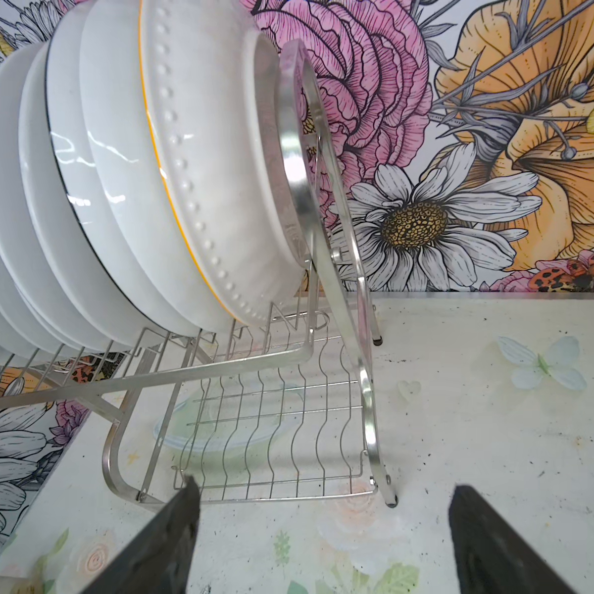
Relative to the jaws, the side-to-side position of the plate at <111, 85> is 0.09 m to the left.
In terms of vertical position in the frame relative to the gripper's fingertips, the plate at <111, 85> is further up.
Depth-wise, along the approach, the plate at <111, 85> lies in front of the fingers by 0.11 m.
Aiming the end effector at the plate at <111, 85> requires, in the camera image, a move up.
